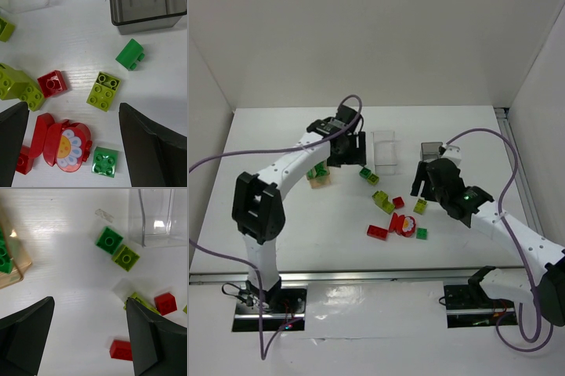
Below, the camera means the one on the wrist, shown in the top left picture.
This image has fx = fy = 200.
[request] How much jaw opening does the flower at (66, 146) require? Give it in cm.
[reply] Around 3.1 centimeters across.
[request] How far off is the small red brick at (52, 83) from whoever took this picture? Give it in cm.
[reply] Close to 29.1 centimeters.
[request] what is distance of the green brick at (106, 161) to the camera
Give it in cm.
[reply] Estimated at 26.6 centimeters.
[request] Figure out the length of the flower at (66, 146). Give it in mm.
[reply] 49 millimeters end to end.
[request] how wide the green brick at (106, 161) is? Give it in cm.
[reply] Approximately 3.2 centimeters.
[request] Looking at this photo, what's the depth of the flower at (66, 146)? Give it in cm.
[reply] 26.8 centimeters from the camera.
